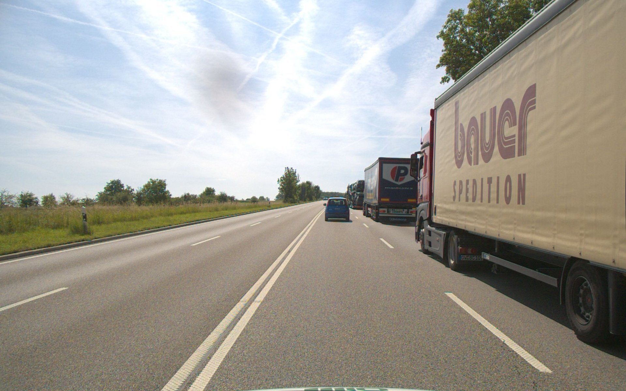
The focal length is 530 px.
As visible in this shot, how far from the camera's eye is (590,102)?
228 inches

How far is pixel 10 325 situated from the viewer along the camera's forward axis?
20.5 ft

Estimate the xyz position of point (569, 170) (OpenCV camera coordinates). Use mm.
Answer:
(2980, -243, 6237)

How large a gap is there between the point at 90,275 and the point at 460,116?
8.14m

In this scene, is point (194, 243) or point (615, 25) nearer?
point (615, 25)

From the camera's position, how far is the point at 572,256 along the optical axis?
6.33 metres

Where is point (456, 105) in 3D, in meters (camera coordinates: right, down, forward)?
(3.05, -1.82, 11.55)

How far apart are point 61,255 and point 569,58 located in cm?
1269

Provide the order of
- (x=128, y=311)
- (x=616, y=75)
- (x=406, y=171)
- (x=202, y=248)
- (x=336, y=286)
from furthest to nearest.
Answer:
(x=406, y=171)
(x=202, y=248)
(x=336, y=286)
(x=128, y=311)
(x=616, y=75)

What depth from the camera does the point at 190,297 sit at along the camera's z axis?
8.04 m

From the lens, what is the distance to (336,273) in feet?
35.4

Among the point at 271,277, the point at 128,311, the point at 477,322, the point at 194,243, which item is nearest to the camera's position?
the point at 477,322

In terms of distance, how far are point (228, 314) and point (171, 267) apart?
5022 millimetres

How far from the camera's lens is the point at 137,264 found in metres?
12.0

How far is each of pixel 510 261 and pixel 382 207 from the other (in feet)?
84.4

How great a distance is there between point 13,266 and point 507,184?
1045 centimetres

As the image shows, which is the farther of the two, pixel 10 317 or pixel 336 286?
pixel 336 286

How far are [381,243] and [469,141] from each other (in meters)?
8.02

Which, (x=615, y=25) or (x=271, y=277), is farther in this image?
(x=271, y=277)

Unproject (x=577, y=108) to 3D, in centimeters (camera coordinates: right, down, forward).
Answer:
(296, -92, 601)

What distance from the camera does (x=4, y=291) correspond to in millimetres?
8538

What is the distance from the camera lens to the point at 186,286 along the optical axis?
911 cm

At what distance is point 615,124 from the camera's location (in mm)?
5274
